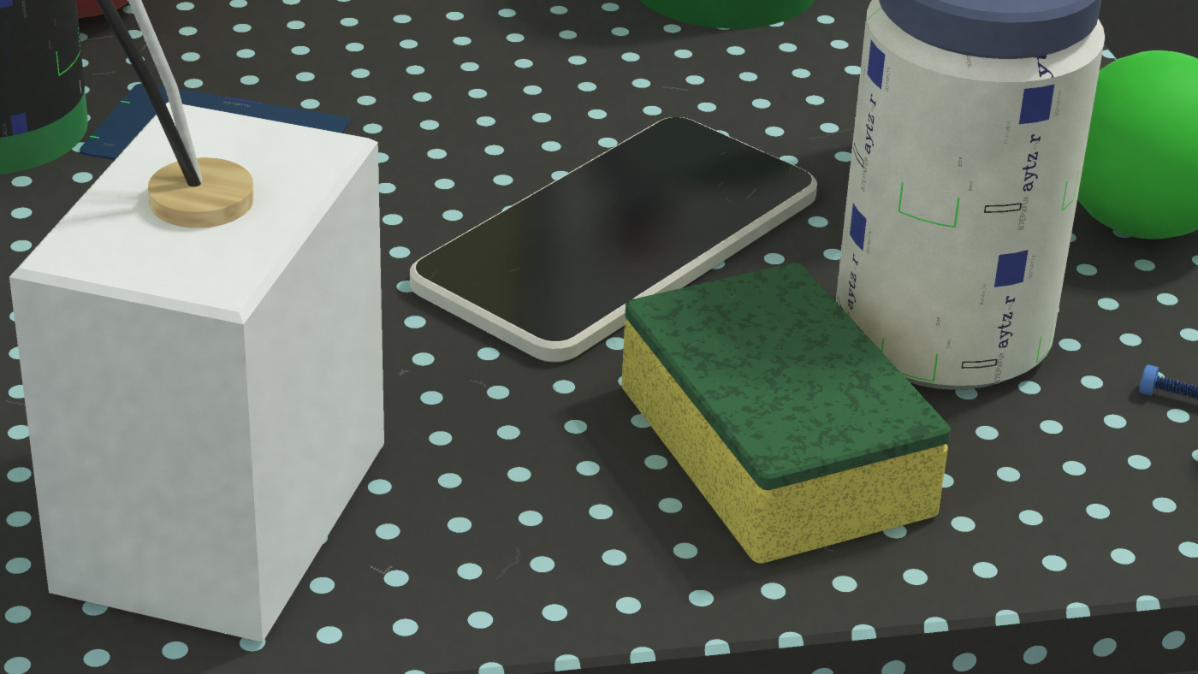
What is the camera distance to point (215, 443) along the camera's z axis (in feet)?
2.10

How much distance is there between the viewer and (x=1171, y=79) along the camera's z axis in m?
0.83

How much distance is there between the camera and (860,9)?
100.1 centimetres

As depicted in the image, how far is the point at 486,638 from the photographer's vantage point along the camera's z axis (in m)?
0.68

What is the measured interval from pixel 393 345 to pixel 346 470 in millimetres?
85

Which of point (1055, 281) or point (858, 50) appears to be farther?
point (858, 50)

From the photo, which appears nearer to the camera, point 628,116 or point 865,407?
point 865,407

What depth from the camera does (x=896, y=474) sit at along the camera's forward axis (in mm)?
713

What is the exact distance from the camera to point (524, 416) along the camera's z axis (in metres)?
0.77

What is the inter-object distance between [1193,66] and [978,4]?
0.506 feet

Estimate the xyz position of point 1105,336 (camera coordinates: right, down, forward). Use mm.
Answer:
(168, 0, 815)

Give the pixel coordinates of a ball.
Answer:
(1144, 146)

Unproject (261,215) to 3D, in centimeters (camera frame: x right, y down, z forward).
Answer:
(-9.0, -3.2, 65.3)

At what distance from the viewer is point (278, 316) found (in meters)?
0.64

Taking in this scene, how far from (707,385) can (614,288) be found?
0.314ft

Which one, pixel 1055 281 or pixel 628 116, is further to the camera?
pixel 628 116

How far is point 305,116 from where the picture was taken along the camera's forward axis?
91.4cm

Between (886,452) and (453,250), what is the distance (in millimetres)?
191
